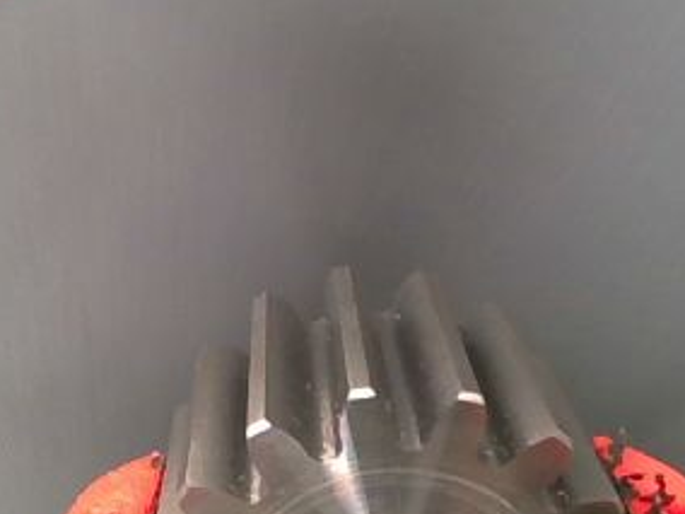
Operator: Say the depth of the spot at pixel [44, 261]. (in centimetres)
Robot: about 16 centimetres
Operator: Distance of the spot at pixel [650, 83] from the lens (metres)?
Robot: about 0.16 metres
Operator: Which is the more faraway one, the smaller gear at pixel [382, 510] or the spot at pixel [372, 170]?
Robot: the spot at pixel [372, 170]
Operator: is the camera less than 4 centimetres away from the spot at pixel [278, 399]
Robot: no
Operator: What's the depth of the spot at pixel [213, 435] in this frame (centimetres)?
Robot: about 8 centimetres
